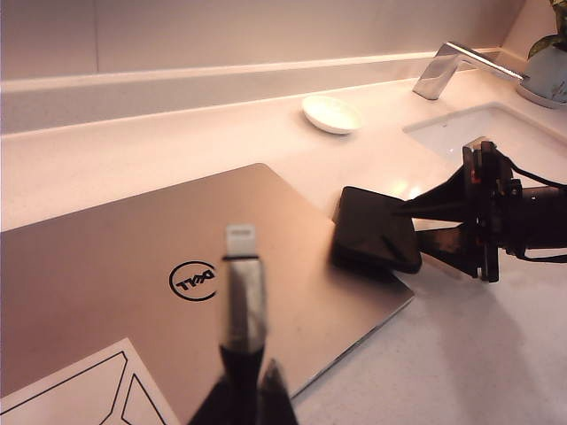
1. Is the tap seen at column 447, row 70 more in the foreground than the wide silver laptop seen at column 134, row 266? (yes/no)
no
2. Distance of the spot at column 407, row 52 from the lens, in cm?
Estimated at 88.1 centimeters.
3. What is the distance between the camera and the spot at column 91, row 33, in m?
Its depth is about 0.434 meters.
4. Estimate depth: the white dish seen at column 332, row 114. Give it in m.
Close to 0.658 meters.
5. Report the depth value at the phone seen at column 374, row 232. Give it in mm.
Approximately 401 millimeters.
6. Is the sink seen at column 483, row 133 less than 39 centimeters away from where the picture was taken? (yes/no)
no
